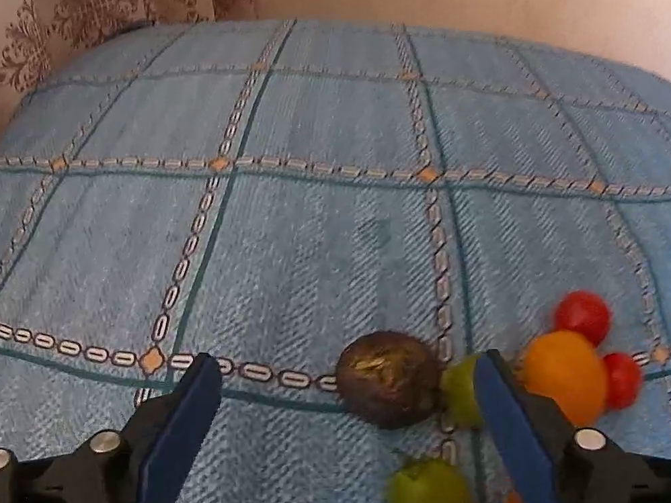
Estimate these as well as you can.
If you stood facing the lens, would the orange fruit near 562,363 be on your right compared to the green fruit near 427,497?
No.
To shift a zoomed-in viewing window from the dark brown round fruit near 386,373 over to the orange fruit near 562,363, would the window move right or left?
Right.
